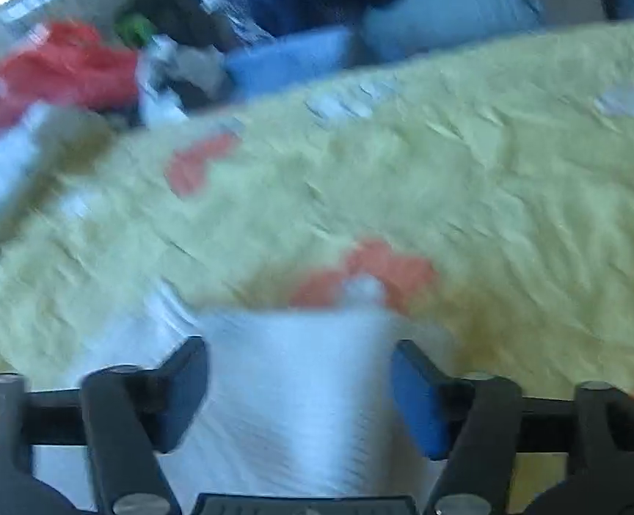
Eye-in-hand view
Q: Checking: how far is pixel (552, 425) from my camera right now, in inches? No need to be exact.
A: Maybe 3 inches.
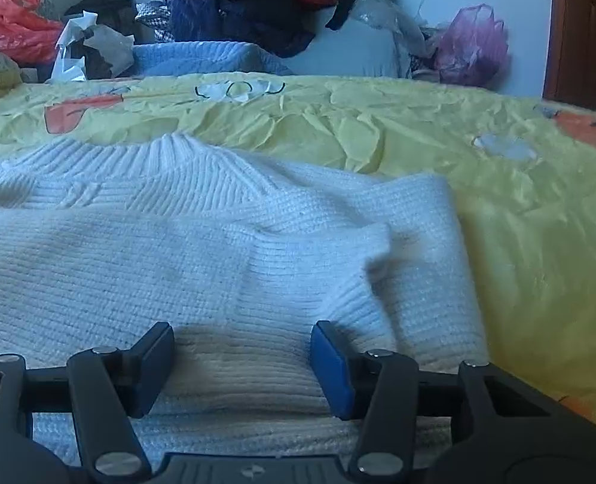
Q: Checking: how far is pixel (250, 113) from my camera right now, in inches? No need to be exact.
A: Maybe 16 inches.
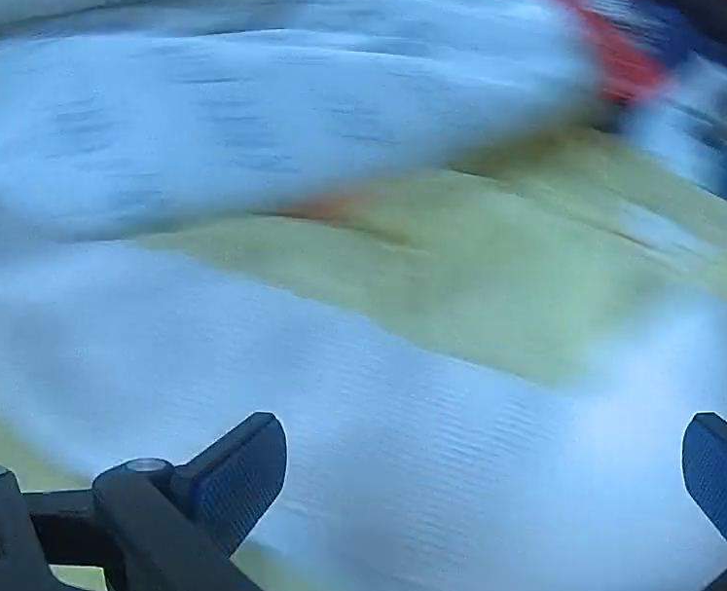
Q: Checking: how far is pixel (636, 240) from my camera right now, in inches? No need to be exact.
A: Maybe 17 inches.
